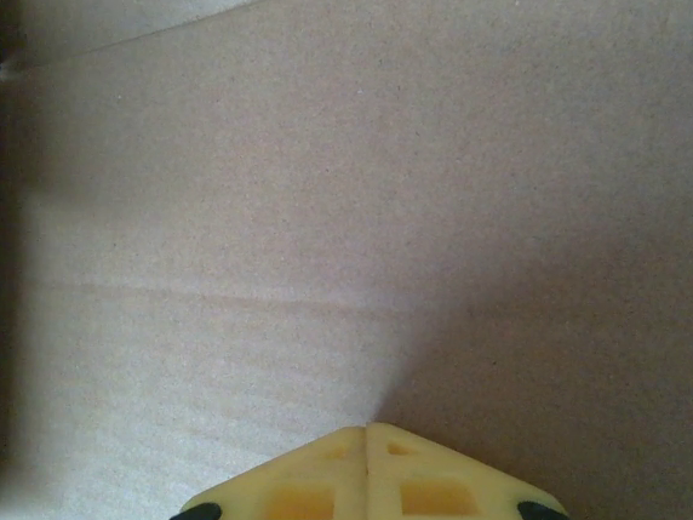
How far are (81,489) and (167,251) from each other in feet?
0.257

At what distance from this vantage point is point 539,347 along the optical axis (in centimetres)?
8.1

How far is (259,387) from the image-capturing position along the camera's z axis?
4.29 inches

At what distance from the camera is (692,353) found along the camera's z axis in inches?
2.76

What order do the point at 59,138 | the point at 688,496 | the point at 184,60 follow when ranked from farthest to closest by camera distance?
the point at 59,138 > the point at 184,60 > the point at 688,496

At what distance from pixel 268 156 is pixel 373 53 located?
0.106 ft

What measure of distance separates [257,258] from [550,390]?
0.067m

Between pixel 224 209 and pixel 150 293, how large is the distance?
3.3 centimetres

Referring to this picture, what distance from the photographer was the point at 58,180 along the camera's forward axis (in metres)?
0.149

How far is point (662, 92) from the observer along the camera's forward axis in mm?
74

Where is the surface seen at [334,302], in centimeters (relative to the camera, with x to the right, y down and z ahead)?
(-0.2, 0.9, 10.1)

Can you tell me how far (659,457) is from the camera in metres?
0.071

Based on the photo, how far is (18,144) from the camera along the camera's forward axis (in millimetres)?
161

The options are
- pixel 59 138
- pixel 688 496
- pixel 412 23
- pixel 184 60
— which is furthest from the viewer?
pixel 59 138

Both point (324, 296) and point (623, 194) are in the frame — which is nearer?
point (623, 194)

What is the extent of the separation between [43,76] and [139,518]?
139 millimetres

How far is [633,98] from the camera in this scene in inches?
2.98

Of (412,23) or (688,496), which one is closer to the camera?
(688,496)

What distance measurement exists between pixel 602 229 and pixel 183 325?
9.7 cm

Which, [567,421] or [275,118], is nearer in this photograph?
[567,421]

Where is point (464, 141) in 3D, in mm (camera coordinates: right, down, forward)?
(22, -22, 89)

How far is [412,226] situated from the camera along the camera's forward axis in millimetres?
93

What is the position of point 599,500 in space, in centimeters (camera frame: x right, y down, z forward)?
(4.1, 3.9, 7.5)
